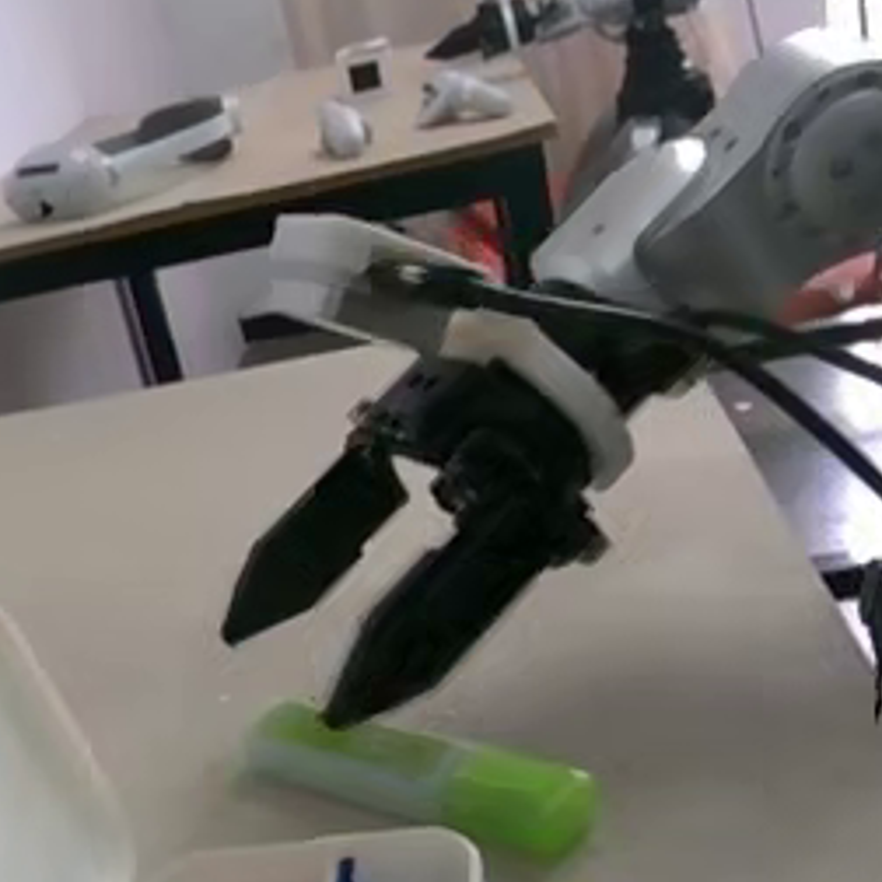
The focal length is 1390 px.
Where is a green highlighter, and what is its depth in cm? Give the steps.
Location: (512, 803)
Edge pixels: (412, 820), (433, 735)
Size in the image = sqrt((433 - 412)^2 + (820 - 735)^2) = 88 px
Actual size ≈ 2.2 cm
Depth = focal length * actual size / size in the image = 1390 * 2.2 / 88 = 34.8 cm
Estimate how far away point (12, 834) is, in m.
0.291
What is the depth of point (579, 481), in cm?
34.9
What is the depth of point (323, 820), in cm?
36.5
